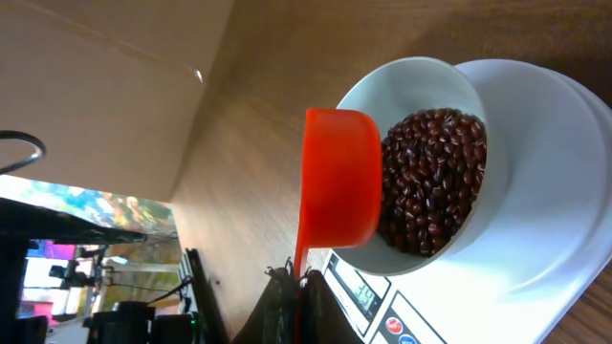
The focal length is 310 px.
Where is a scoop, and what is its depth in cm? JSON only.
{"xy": [342, 156], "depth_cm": 10.5}
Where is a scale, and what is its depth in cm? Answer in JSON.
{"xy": [491, 295], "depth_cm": 15.9}
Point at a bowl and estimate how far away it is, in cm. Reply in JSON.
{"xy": [415, 84], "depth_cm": 18.5}
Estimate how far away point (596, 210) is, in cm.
13.2
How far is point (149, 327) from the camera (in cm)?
43.9
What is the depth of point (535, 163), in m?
0.149
